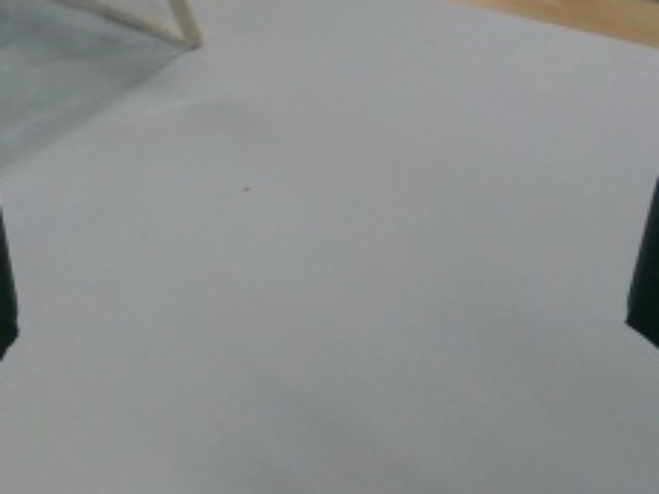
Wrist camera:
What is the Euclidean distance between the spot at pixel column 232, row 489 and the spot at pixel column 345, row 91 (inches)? 8.2 in
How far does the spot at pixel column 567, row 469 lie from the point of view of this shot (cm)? 18.6 cm
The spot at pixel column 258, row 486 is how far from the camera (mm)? 183 mm
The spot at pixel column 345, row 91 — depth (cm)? 32.2 cm
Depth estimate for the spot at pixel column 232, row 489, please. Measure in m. 0.182 m
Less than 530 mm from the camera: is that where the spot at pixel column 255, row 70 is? Yes
